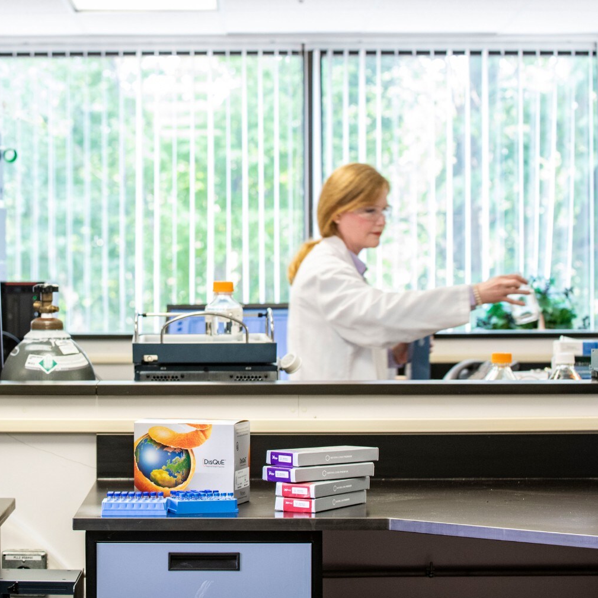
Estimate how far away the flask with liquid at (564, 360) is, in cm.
337.8
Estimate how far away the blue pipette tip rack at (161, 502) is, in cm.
191.6
